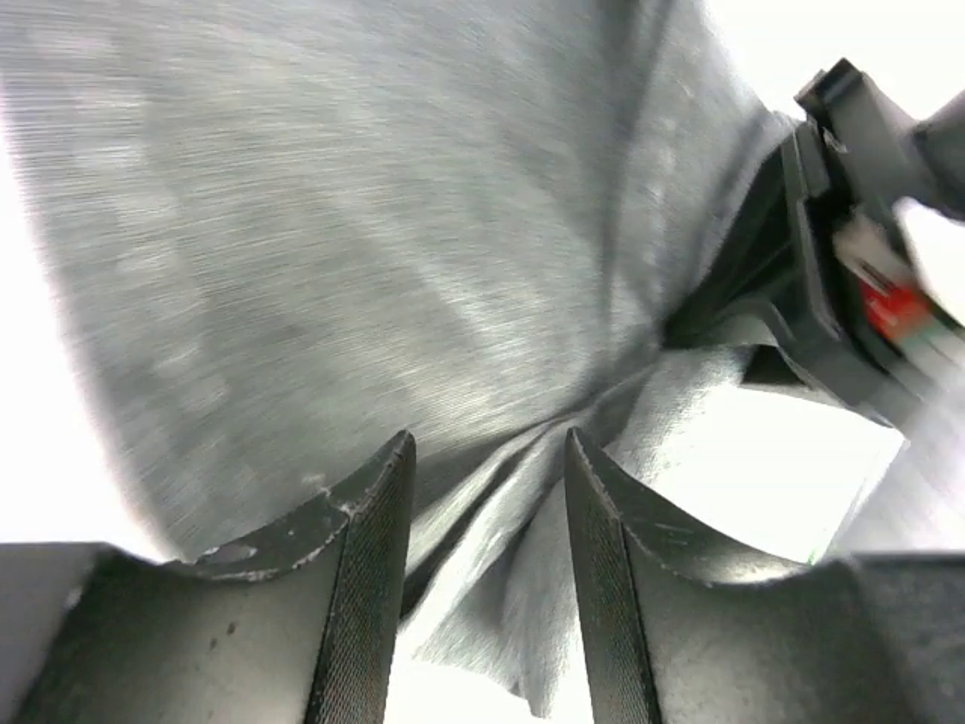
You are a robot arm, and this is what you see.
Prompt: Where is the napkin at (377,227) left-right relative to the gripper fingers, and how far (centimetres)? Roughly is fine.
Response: Left: 3 centimetres.

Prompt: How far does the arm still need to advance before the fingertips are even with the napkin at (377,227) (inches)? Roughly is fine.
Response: Approx. 2 inches.

